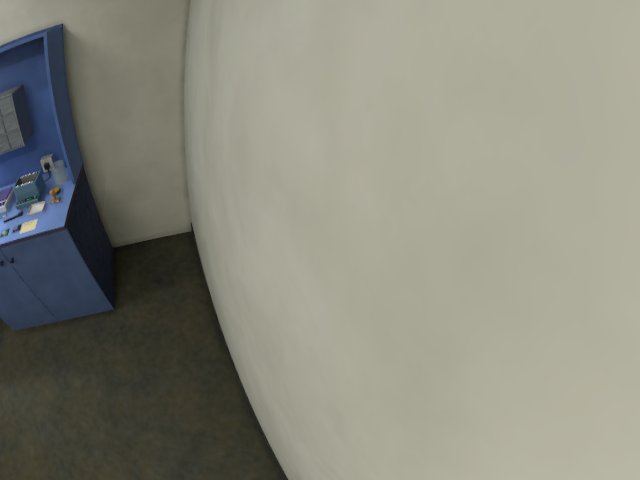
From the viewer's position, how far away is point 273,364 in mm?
467

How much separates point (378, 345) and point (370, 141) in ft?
0.420

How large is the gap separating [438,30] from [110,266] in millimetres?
2133

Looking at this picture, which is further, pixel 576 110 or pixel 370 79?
pixel 370 79

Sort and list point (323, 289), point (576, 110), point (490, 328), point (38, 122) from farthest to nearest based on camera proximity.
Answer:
1. point (38, 122)
2. point (323, 289)
3. point (490, 328)
4. point (576, 110)

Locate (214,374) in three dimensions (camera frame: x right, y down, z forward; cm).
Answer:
(-59.9, 76.4, 136.5)

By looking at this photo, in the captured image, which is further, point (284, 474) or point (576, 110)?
point (284, 474)

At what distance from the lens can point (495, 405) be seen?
0.095m

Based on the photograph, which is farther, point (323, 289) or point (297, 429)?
point (297, 429)

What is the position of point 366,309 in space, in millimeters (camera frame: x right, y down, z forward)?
(31, 46, 178)

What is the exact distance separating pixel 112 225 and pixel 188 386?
1243mm

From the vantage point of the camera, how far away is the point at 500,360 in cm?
9.4

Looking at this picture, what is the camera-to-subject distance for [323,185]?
194mm

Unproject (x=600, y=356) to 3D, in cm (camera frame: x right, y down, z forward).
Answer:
(9.7, 4.0, 5.4)

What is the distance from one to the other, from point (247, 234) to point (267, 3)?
32.1cm

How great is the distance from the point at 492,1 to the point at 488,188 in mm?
75

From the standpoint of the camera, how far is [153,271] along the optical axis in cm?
170.7

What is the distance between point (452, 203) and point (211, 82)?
60.1 centimetres

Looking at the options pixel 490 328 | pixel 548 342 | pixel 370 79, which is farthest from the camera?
pixel 370 79

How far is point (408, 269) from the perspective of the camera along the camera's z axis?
137 mm

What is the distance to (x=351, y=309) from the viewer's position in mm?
194

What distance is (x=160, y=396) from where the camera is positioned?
117.8 centimetres

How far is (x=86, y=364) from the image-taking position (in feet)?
3.679
